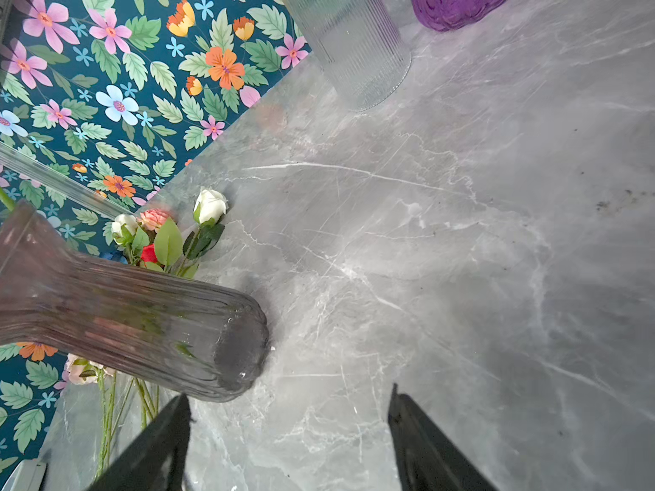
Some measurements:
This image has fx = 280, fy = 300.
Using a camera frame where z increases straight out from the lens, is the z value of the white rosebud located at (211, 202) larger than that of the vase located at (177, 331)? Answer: yes
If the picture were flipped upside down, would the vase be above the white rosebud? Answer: yes
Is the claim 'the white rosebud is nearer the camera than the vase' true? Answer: no
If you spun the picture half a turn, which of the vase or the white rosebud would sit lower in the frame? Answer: the white rosebud
